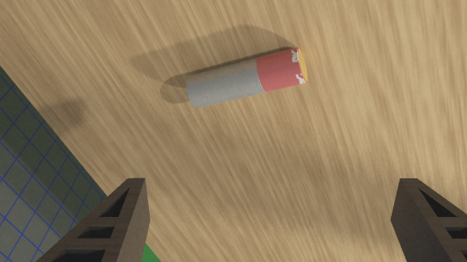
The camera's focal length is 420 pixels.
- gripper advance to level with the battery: 12.8 centimetres
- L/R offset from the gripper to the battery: 0.3 centimetres left
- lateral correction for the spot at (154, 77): Left
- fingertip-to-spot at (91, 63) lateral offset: 10.2 centimetres left
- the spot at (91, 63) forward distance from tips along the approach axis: 16.1 centimetres
